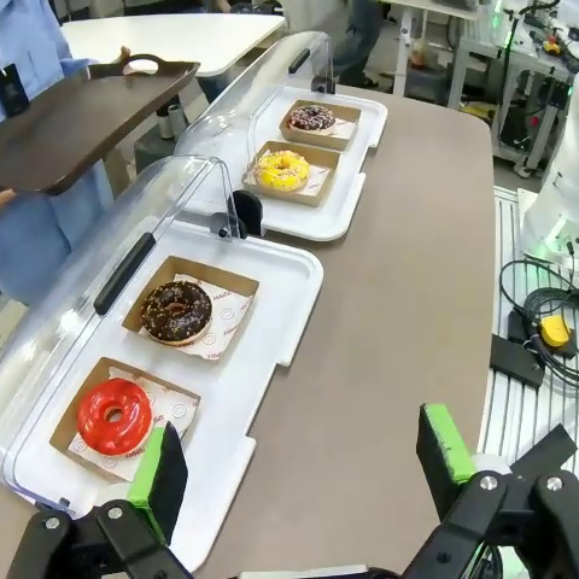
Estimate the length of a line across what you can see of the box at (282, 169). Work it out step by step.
Physical size ≈ 14.1 cm
Opposite edges: (251, 162), (331, 181)
Apparent size = √((331 - 251)² + (181 - 162)²) = 82 px
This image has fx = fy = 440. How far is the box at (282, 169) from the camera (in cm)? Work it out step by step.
Depth = focal length × physical size / apparent size = 440 × 14.1 / 82 = 75.7 cm
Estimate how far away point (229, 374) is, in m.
0.53
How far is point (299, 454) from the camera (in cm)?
46.9
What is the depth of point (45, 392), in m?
0.32
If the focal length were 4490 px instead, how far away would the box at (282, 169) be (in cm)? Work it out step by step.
Depth = focal length × physical size / apparent size = 4490 × 14.1 / 82 = 772.1 cm
